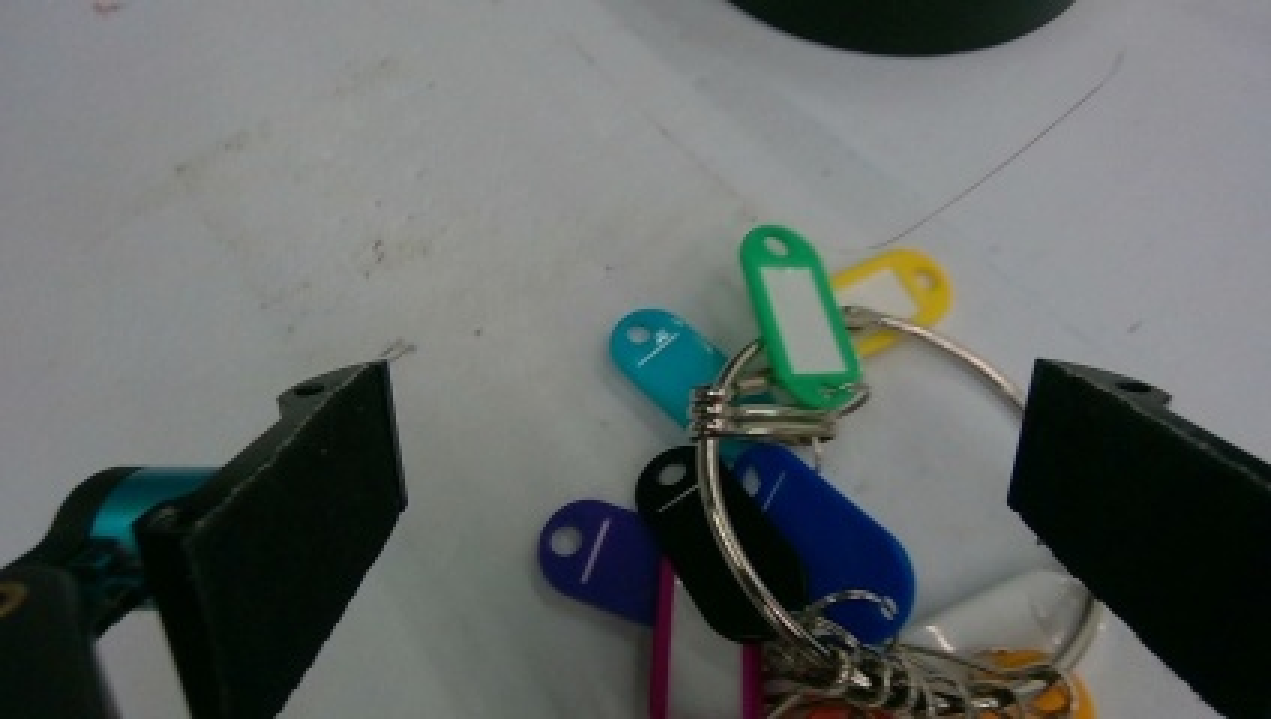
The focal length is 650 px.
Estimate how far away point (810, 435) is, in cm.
14.1
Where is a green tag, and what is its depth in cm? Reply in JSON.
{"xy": [804, 316], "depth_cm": 14.8}
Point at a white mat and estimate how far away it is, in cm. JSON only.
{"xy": [373, 181], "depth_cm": 19.3}
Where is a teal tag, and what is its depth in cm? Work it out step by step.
Position in the image: (669, 360)
Edges: (640, 387), (693, 330)
Apparent span = √((693 − 640)² + (387 − 330)²) = 78 px
Real span ≈ 1.9 cm
Distance = focal length × real span ÷ apparent span = 650 × 1.9 ÷ 78 = 15.8 cm
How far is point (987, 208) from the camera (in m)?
0.181
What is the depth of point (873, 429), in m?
0.155
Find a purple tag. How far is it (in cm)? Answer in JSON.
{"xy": [592, 546], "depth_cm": 14.0}
